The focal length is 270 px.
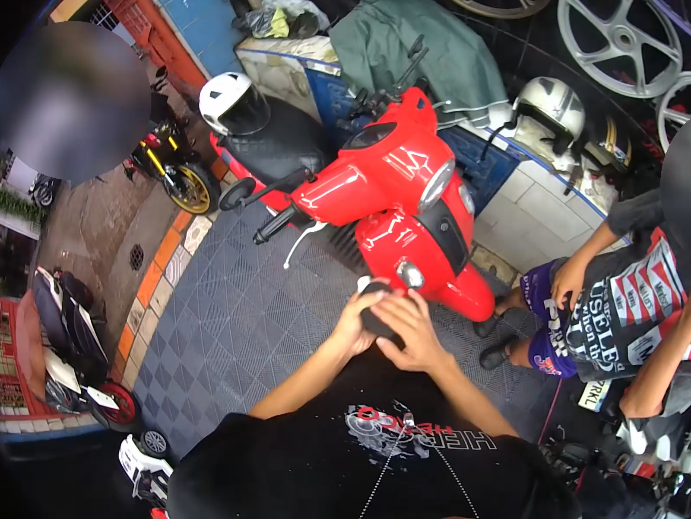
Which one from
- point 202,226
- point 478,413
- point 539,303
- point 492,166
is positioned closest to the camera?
point 478,413

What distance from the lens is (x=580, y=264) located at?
1.550ft

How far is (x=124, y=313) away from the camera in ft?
6.575

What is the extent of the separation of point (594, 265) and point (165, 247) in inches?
105.90

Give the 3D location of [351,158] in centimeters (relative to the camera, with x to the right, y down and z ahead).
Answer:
(1.1, -21.0, 53.0)

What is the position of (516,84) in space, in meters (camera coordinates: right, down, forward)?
(0.701, -0.747, 0.770)

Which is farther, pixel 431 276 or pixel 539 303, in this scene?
pixel 431 276

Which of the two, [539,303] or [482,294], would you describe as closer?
[539,303]

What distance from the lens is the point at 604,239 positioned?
422 mm

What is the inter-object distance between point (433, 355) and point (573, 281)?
437 millimetres

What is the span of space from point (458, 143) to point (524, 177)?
30.3cm

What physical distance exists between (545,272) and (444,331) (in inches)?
32.39

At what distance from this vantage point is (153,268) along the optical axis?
1958 millimetres

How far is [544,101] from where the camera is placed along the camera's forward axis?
518 mm

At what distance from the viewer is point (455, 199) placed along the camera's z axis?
0.701 metres

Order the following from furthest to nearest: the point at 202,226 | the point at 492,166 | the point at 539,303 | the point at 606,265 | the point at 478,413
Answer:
the point at 202,226 > the point at 492,166 > the point at 539,303 > the point at 606,265 > the point at 478,413

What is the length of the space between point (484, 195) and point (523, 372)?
3.453 feet

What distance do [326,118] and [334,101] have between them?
0.163 m

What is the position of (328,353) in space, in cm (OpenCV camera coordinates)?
(-3.1, 15.6, 42.7)

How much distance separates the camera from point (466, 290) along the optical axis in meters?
0.931

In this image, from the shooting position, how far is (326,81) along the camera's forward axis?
1.090m

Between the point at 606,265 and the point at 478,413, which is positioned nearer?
the point at 478,413

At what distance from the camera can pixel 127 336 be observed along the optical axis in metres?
1.942
